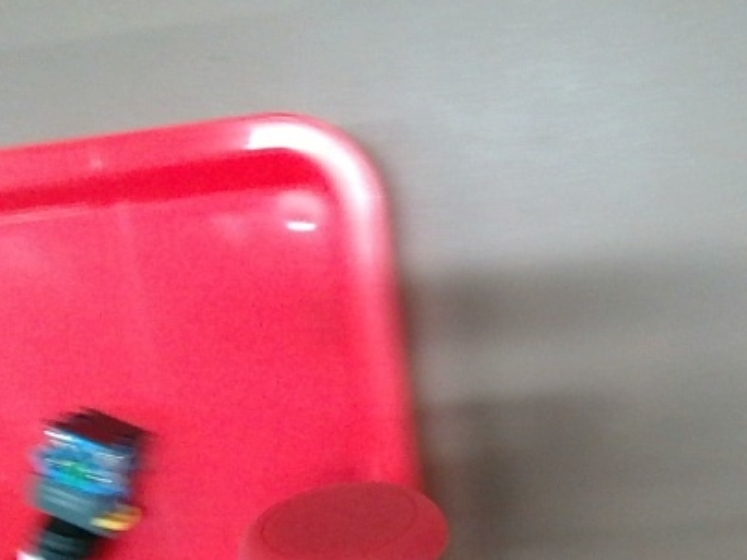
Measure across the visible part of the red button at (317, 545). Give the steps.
True span ~ 3.7 cm
Opposite edges: (240, 551), (446, 537)
Span in pixels = sqrt((446 - 240)**2 + (551 - 537)**2) = 206 px
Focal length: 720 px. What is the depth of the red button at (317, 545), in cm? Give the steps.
Depth = focal length * true span / span in pixels = 720 * 3.7 / 206 = 12.9 cm
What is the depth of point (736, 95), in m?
0.267
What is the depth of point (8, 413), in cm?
32.5
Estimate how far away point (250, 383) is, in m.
0.310
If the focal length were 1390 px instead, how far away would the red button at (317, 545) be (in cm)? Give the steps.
Depth = focal length * true span / span in pixels = 1390 * 3.7 / 206 = 25.0 cm
